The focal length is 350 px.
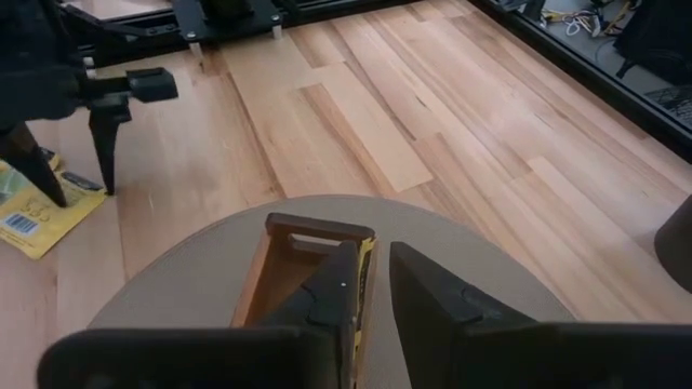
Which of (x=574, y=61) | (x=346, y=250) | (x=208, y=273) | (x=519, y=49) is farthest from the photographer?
(x=519, y=49)

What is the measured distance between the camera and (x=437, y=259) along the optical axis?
11.04 inches

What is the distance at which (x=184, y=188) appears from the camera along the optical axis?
0.32 m

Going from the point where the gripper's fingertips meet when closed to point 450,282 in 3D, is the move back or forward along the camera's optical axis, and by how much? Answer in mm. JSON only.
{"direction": "back", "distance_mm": 33}

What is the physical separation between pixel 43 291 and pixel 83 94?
149 mm

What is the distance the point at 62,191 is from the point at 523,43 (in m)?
0.56

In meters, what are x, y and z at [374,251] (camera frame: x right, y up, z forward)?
(0.021, -0.035, 0.227)

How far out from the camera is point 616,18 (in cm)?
213.5

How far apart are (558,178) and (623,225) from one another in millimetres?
65

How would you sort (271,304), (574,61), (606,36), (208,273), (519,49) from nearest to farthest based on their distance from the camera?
(271,304)
(208,273)
(574,61)
(519,49)
(606,36)

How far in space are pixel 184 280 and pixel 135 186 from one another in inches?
4.42

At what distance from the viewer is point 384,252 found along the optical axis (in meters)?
0.28

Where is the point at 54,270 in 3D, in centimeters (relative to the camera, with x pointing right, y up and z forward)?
(-22.1, -5.7, 26.6)

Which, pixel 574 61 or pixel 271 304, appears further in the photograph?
pixel 574 61

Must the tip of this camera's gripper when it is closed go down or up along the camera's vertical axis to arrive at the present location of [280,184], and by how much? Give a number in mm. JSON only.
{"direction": "up", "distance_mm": 30}

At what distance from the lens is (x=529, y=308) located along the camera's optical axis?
0.849ft

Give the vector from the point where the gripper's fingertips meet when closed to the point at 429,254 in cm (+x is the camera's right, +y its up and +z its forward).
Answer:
(6.0, -2.8, 17.4)

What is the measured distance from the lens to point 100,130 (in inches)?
10.75

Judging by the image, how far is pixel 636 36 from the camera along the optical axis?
6.008 ft

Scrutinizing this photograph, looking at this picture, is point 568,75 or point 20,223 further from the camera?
point 568,75

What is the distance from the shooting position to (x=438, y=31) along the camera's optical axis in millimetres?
487

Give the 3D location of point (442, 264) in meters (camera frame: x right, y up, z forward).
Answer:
(0.079, -0.054, 0.278)

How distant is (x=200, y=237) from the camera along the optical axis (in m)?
0.28

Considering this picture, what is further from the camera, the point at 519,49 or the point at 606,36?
the point at 606,36

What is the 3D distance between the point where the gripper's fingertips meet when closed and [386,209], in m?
0.20

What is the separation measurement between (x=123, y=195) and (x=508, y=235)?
1.108 ft

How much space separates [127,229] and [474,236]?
0.950 ft
